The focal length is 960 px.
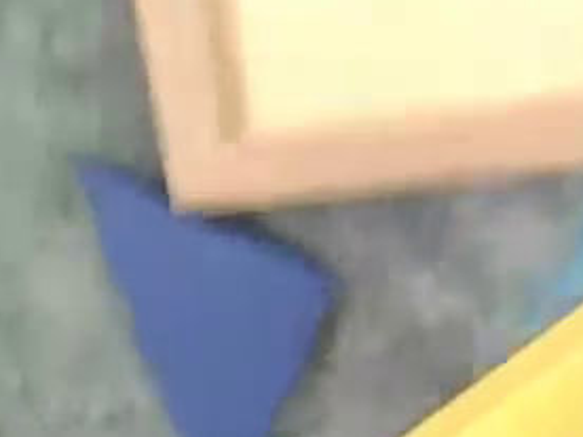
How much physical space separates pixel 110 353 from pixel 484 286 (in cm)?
6.9

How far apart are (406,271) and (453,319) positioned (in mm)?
13

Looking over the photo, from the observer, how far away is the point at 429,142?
0.515 ft

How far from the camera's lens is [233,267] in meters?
0.16

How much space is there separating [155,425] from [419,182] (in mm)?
69

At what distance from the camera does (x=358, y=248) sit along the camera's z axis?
170 mm

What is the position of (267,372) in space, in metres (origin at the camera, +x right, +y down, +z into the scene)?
(-0.004, 0.027, 0.169)

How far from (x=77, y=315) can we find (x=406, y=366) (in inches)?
2.40

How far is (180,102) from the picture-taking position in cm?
15.3

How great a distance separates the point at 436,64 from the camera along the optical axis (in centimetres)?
15.8

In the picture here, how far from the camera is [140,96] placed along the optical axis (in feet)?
0.53

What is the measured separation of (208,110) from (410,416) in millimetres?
71

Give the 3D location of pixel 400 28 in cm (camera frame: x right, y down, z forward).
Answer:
(1.7, -3.0, 15.6)

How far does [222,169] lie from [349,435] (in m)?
0.06

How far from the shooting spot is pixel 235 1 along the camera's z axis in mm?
154

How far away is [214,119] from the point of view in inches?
6.06

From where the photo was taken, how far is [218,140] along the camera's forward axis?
154 mm

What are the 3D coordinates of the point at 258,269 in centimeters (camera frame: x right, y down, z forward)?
(-0.6, 0.9, 16.3)
